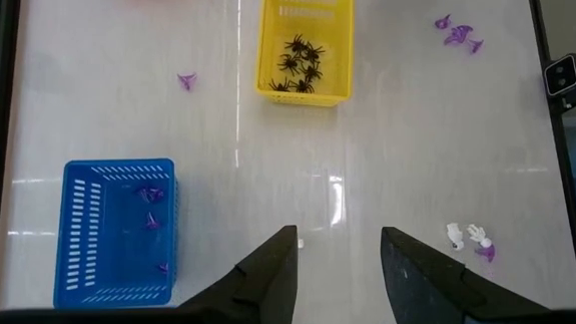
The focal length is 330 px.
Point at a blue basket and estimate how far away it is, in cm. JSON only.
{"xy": [115, 271], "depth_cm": 37.7}
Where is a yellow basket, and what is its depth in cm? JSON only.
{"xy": [319, 19], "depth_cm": 44.2}
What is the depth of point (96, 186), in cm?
37.8
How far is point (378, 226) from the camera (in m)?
0.415
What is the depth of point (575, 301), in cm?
42.0
